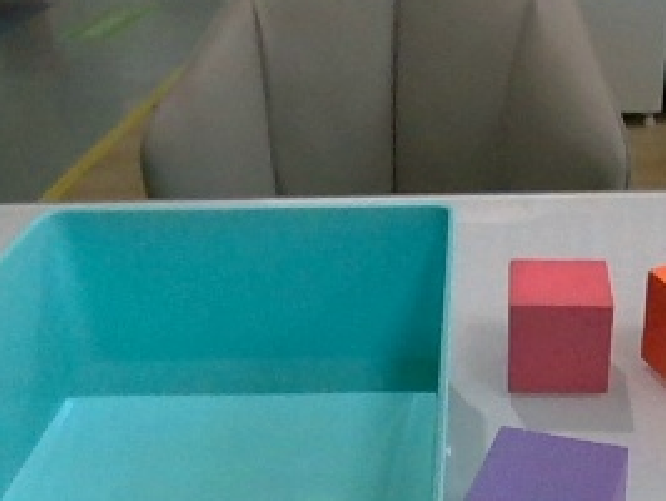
What distance is pixel [301, 369] from the camera at?
60.9 cm

What distance is there between pixel [51, 429] and pixel [429, 236]?
23.8 cm

Depth comparison between pixel [371, 28] and pixel [128, 254]: which is farther?
Pixel [371, 28]

What's the range from the camera to pixel [118, 341]?
62.9 cm

Which is nearer in depth, pixel [494, 126] or pixel [51, 429]?
Pixel [51, 429]

